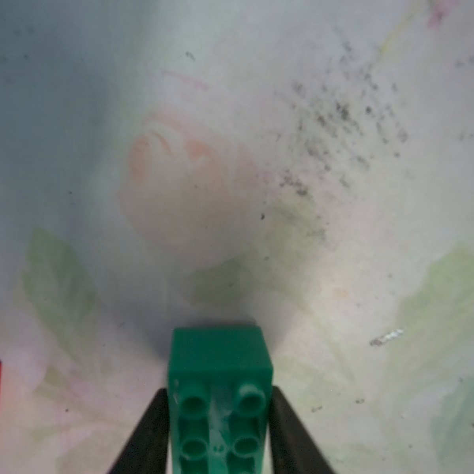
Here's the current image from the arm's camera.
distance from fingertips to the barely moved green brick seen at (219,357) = 2 cm
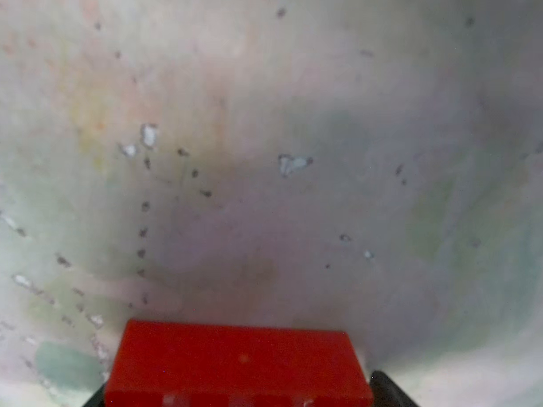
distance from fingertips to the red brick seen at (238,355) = 2 cm
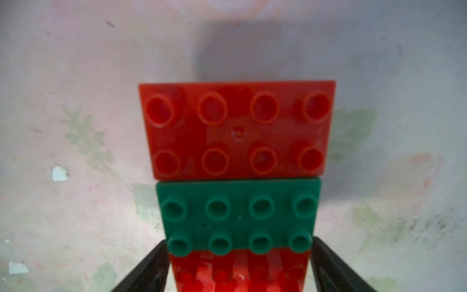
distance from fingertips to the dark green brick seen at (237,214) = 4 cm
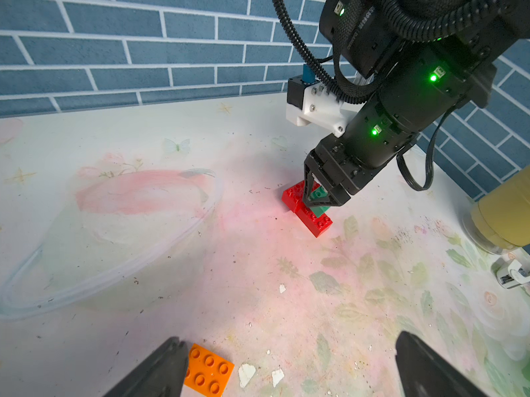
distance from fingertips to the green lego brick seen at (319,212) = 24 cm
